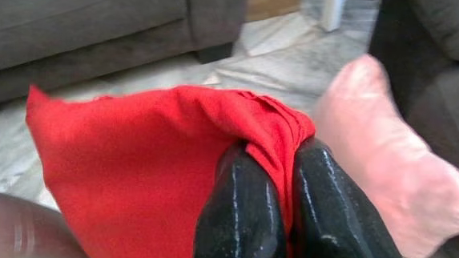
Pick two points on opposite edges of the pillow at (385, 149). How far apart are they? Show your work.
True size ≈ 37.1 cm
Edges: (335, 79), (448, 237)
Size in pixels = sqrt((448 - 335)^2 + (237 - 79)^2) = 194 px
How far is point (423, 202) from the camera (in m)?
0.532
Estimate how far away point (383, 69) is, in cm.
66.3
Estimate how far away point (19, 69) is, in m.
0.931
